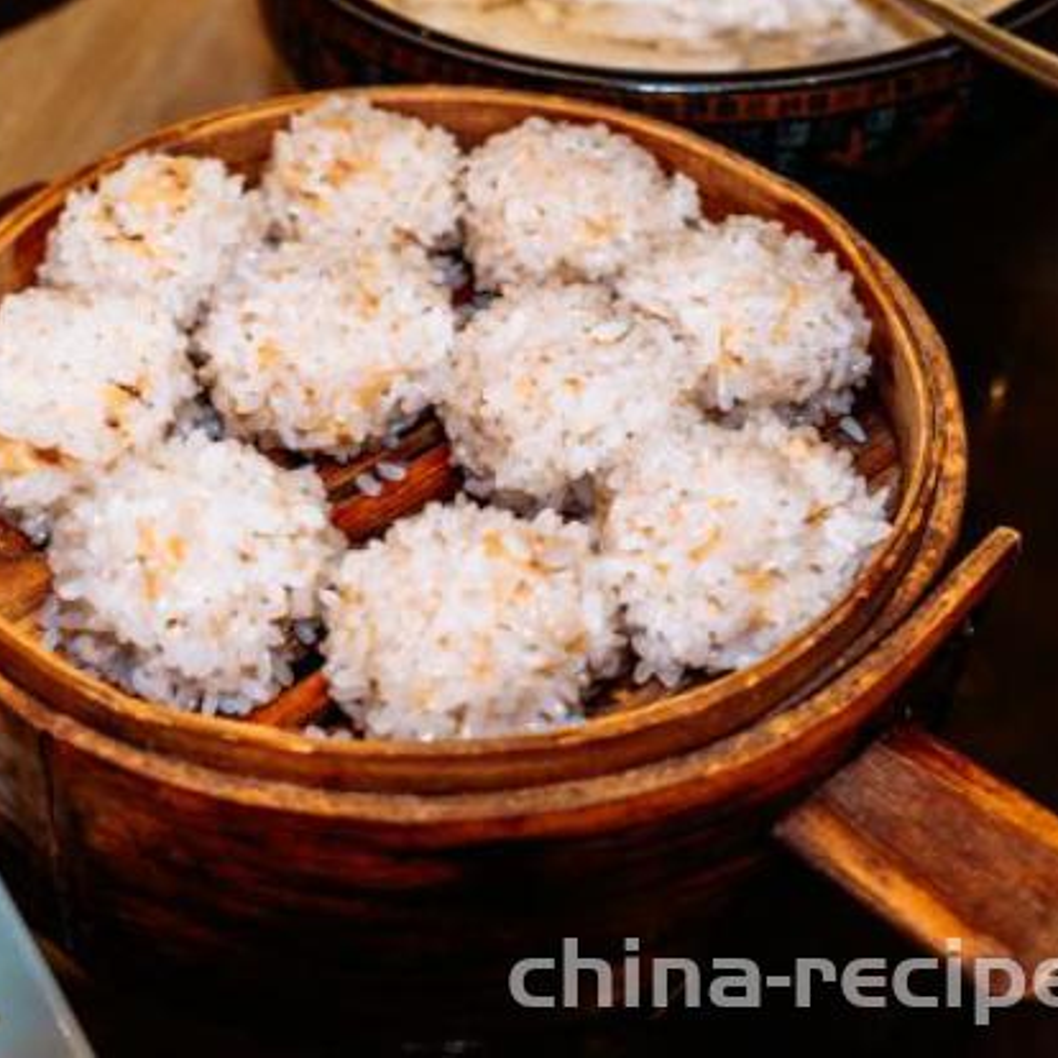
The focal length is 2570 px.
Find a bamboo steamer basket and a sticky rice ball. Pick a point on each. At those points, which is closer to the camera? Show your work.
Bamboo steamer basket: pixel (471, 813), depth ~ 43.2 cm
Sticky rice ball: pixel (190, 573), depth ~ 48.2 cm
Compare the depths: 43.2 < 48.2
Closer: bamboo steamer basket
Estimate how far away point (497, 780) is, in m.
0.438
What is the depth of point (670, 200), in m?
0.568
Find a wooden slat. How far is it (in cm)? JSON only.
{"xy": [954, 854], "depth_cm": 44.2}
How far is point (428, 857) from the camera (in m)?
0.437
